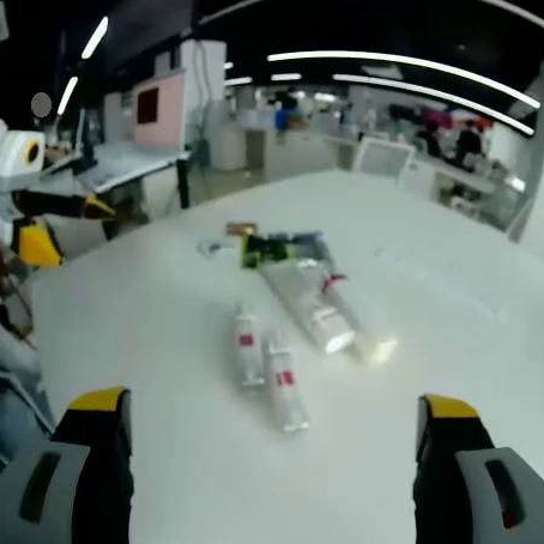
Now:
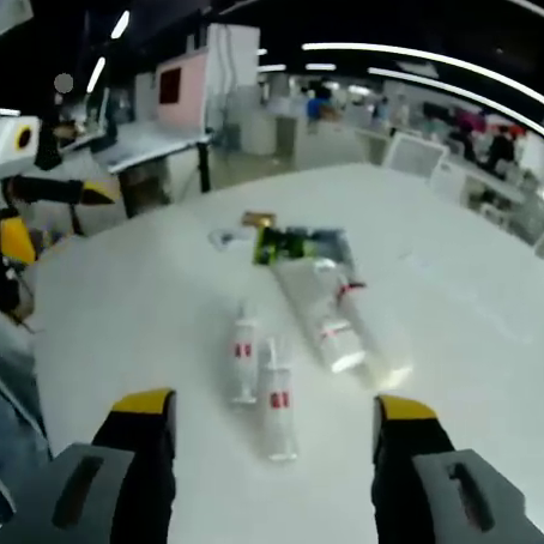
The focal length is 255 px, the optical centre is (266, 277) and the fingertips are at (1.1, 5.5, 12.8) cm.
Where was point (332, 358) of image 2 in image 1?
[324, 341]
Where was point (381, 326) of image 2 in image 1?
[365, 311]
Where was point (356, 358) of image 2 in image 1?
[346, 339]
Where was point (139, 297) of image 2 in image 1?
[138, 306]
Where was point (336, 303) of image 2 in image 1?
[321, 295]
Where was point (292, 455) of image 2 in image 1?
[303, 425]
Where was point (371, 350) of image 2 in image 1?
[358, 331]
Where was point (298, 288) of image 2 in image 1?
[286, 285]
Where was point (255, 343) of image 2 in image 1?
[256, 333]
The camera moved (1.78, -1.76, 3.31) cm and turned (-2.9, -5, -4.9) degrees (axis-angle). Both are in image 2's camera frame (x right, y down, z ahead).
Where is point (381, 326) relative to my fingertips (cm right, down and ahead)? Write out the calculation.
In image 1: (365, 311)
Lens distortion: too large to triangulate
Depth: about 24.8 cm
Right of the camera: about 12.2 cm
Down from the camera: about 5.2 cm
Offset = (right, down, depth) - fingertips = (12.2, 5.2, 24.8) - (1.1, 5.5, 12.8) = (11.1, -0.3, 12.0) cm
Is that point where the fingertips would close? no
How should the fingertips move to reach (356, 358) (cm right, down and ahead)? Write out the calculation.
In image 1: (346, 339)
Lens distortion: too large to triangulate
Depth: about 23.6 cm
Right of the camera: about 9.0 cm
Down from the camera: about 8.1 cm
Offset = (right, down, depth) - fingertips = (9.0, 8.1, 23.6) - (1.1, 5.5, 12.8) = (7.9, 2.6, 10.8) cm
Is that point where the fingertips would close? no
